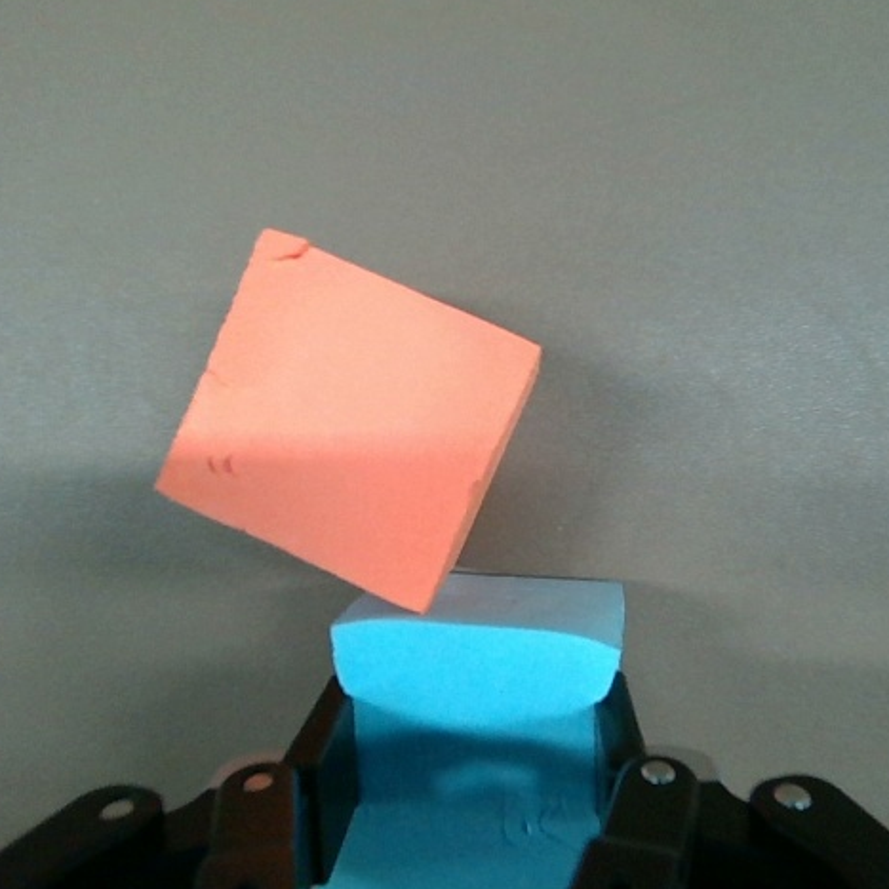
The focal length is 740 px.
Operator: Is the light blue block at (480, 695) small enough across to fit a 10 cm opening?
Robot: Yes.
